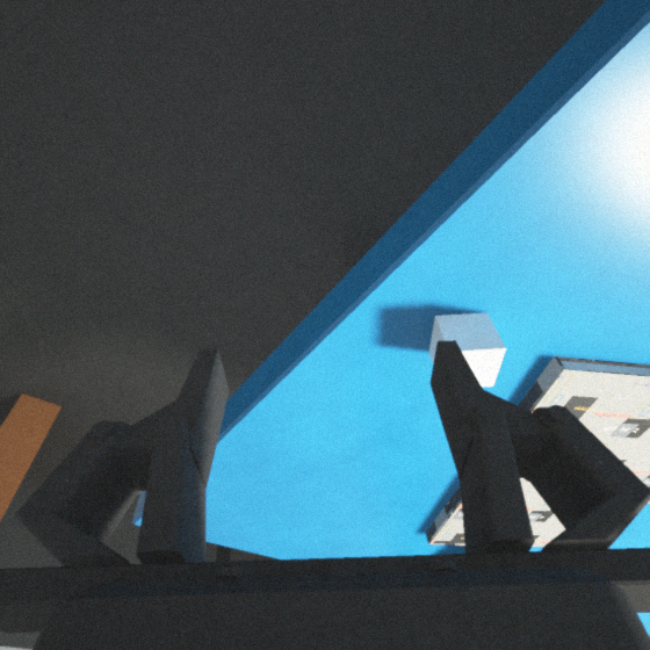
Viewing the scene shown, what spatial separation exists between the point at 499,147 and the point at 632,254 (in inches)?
3.22

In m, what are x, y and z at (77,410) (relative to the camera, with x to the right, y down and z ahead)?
(-0.823, 0.283, 1.395)

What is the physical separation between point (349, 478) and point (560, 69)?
26.1 cm

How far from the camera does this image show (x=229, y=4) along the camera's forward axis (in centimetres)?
70.9

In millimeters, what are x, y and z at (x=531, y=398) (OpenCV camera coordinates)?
(119, 42, 242)

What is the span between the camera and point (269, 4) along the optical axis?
711mm

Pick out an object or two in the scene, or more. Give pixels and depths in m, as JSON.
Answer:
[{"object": "cube", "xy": [471, 342], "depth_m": 0.188}]

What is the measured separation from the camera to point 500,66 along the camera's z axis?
0.788 meters

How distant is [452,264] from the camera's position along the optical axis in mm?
184

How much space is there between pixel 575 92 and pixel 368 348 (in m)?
0.133

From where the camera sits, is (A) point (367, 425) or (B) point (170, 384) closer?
(A) point (367, 425)

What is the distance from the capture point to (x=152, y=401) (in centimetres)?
138.0

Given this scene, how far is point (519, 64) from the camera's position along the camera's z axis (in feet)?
2.580

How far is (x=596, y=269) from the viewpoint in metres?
0.189

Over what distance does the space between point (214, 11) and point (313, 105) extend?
0.732 ft

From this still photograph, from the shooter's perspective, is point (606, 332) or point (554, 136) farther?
point (606, 332)

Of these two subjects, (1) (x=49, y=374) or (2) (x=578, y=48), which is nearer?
(2) (x=578, y=48)

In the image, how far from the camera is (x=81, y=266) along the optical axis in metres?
1.033
